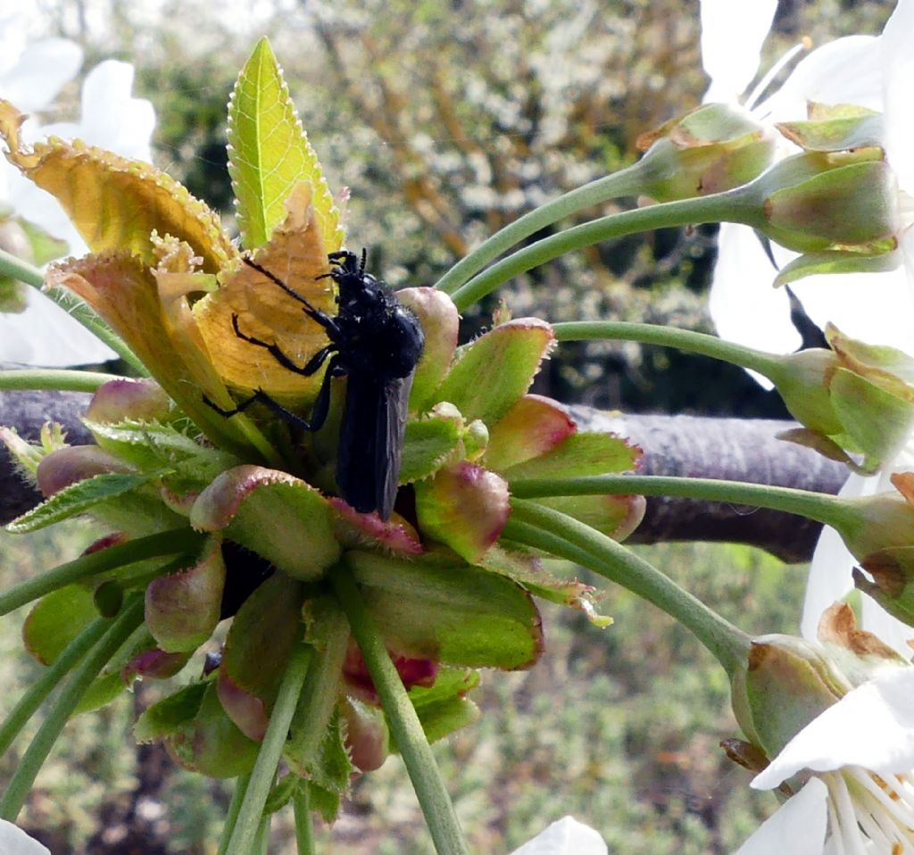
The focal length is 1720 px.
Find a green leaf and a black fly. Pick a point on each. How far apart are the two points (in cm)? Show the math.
Green leaf: at (272, 153), depth ≈ 7.0 cm
Black fly: at (369, 374), depth ≈ 6.9 cm
Difference across the image ≈ 1.0 cm
Depth difference = 7.0 - 6.9 = 0.1 cm
Total distance = sqrt(difference across the image^2 + depth difference^2) = sqrt(1.0^2 + 0.1^2) = 1.0 cm
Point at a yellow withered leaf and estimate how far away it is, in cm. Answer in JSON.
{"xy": [272, 308], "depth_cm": 6.6}
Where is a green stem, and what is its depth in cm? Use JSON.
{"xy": [696, 489], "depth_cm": 7.2}
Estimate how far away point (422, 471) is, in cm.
6.9
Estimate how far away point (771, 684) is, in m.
0.067
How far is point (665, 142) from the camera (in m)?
0.083
